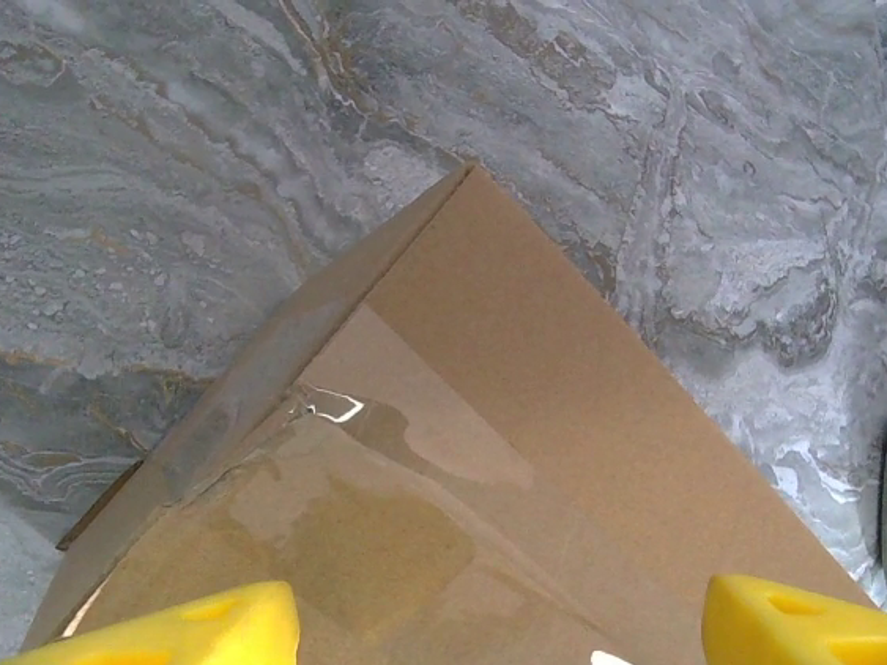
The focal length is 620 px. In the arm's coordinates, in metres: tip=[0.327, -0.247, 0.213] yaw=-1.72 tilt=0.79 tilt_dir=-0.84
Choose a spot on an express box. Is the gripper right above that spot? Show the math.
Express box: pixel (497, 473)
Going straight down, the gripper lands at: (419, 583)
Error right in the picture: about 0.017 m
Error up in the picture: about 0.021 m
Picture right, in the arm's axes = (cos(yaw), sin(yaw)) = (cos(-1.72), sin(-1.72)) = (-0.149, -0.989)
Picture up, in the arm's axes = (-sin(yaw), cos(yaw)) = (0.989, -0.149)
Move = error right * picture right + error up * picture up = 0.017 * (-0.149, -0.989) + 0.021 * (0.989, -0.149) = (0.018, -0.020) m
Target = tip + move = (0.327, -0.247) + (0.018, -0.020) = (0.345, -0.267) m
Distance to move = sqrt(0.018^2 + (-0.020)^2) = 0.027 m
Lined up (within 0.02 m)? 0.027 >= 0.02, so no
